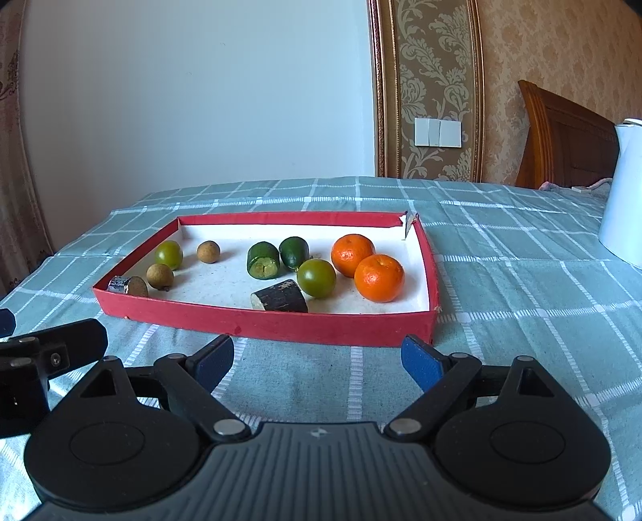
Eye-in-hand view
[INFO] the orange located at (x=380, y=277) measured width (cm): 4
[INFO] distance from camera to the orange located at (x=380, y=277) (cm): 25
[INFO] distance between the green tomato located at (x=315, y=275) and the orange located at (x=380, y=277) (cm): 6
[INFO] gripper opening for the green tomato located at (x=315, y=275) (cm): 3
